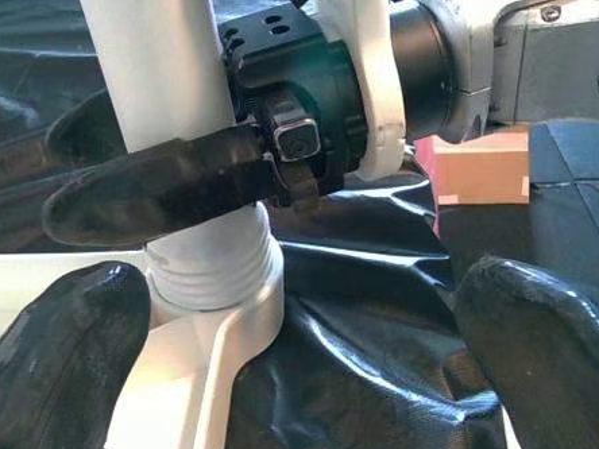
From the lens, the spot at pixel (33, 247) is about 0.282m away.
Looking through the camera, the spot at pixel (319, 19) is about 0.166m away.
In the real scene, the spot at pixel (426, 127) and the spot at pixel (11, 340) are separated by 0.153m, point to point.
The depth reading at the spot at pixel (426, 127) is 0.189m.
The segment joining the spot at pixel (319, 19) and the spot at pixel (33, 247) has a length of 0.203m.
